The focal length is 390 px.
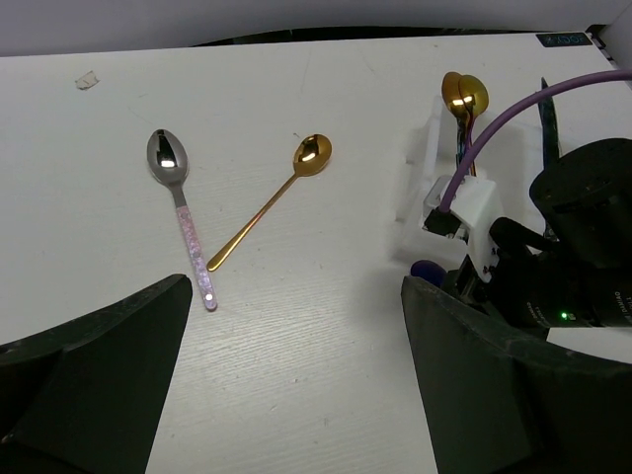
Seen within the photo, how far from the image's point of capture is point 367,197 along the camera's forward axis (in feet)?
1.522

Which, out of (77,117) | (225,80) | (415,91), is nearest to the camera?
(77,117)

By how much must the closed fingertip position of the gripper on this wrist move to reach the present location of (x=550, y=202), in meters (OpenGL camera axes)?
(0.144, 0.038, -0.071)

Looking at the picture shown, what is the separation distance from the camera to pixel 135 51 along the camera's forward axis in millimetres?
507

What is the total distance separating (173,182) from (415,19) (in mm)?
484

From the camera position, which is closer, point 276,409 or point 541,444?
point 541,444

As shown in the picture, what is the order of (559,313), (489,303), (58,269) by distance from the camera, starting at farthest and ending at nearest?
(58,269) → (489,303) → (559,313)

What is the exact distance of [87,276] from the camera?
0.373 m

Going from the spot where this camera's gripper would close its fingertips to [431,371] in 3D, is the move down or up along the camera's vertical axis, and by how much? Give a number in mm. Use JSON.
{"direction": "down", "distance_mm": 22}

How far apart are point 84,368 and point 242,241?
0.334m

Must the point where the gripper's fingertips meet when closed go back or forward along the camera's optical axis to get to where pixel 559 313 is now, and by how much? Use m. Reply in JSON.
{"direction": "forward", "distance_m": 0.106}

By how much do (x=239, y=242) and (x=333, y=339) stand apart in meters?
0.140

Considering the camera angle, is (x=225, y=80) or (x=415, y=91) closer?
(x=225, y=80)

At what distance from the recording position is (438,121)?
428 mm

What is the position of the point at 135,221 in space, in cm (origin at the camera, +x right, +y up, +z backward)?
(-18.1, 2.0, -40.5)

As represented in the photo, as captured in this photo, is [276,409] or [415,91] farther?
[415,91]

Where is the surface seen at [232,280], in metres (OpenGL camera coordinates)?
(-0.077, -0.041, -0.394)

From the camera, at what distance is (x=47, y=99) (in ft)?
1.493

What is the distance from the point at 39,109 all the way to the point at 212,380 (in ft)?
1.227

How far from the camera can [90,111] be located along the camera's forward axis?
45.7 cm

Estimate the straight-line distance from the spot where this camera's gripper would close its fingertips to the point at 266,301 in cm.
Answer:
24.7

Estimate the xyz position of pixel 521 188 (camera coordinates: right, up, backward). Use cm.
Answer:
(22.9, 5.7, -41.4)

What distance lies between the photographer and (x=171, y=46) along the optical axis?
1.785ft

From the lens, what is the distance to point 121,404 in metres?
0.098

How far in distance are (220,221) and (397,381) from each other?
0.244 metres

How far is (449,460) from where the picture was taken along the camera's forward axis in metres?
0.100

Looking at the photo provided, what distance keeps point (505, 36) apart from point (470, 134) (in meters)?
0.351
